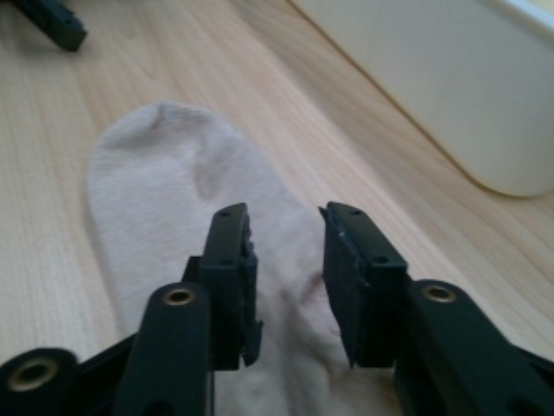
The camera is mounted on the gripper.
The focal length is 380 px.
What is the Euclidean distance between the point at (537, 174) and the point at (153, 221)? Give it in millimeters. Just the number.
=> 167
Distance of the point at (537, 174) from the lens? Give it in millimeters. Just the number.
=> 167
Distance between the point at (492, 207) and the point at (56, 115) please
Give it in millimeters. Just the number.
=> 231
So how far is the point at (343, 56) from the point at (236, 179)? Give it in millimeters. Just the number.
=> 127
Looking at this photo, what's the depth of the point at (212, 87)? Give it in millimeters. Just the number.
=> 223
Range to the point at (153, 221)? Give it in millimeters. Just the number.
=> 162
